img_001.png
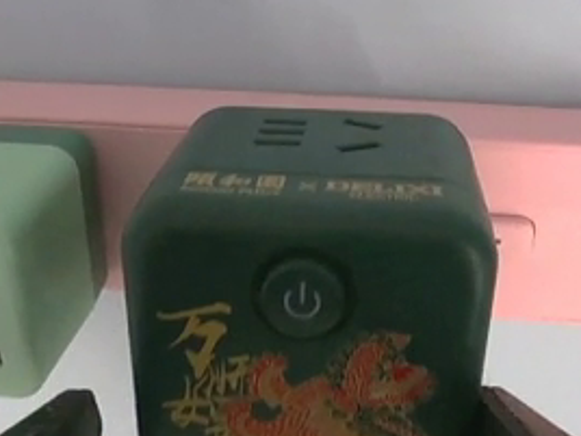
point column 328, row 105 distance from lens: 21 cm
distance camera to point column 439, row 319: 12 cm
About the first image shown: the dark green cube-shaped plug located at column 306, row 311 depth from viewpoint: 13 cm
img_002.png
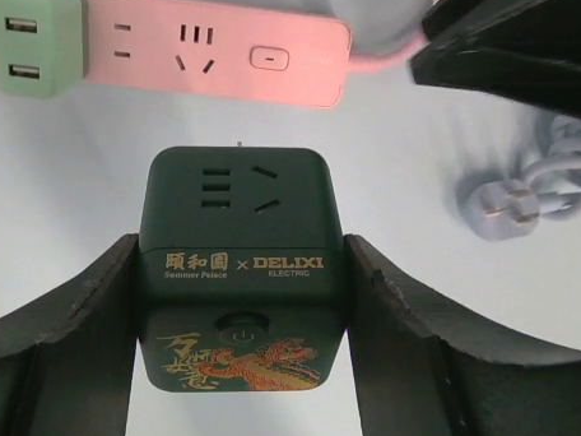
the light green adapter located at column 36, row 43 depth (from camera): 21 cm
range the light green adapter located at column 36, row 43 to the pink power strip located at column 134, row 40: 5 cm
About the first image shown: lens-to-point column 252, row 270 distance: 12 cm
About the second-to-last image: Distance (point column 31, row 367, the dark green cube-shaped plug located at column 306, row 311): 7 cm
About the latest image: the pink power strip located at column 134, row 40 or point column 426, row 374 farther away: the pink power strip located at column 134, row 40
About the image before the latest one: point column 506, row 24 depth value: 20 cm
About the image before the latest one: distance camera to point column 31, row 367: 17 cm
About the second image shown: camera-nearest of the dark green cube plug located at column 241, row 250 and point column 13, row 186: the dark green cube plug located at column 241, row 250
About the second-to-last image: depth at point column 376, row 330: 13 cm
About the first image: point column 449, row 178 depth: 13 cm
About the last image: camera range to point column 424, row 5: 26 cm
